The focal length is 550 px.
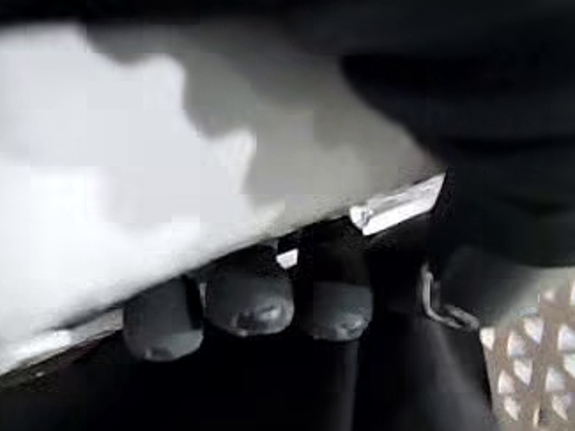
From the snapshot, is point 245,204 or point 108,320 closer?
point 245,204

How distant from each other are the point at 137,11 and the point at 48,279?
1.55 inches

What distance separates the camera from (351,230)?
0.423ft

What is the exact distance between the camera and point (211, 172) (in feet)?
0.270

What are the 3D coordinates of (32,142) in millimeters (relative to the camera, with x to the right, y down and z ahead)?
(-32, -9, 69)

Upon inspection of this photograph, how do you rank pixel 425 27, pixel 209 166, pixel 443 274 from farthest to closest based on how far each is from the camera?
1. pixel 443 274
2. pixel 209 166
3. pixel 425 27

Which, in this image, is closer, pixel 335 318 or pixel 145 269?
pixel 145 269

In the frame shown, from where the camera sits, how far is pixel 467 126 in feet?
0.232

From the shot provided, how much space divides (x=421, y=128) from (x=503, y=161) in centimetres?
1.1

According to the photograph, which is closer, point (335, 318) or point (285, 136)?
point (285, 136)

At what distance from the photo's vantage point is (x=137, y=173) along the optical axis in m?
0.077

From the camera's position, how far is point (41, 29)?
67 mm

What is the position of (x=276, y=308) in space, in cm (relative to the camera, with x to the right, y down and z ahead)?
(-0.2, 1.7, 10.2)

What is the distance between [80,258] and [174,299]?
0.035 meters

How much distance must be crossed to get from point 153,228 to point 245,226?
15 millimetres

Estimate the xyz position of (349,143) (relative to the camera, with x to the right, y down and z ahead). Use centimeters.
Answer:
(0.9, -1.1, 8.9)

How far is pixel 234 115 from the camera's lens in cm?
8.0

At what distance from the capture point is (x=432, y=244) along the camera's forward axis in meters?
0.106

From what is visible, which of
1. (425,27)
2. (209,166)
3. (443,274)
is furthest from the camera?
(443,274)

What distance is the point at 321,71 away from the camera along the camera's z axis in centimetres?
8.3

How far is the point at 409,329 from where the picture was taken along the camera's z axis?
133 millimetres

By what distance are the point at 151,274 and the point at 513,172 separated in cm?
5.2

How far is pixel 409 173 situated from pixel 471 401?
0.220ft
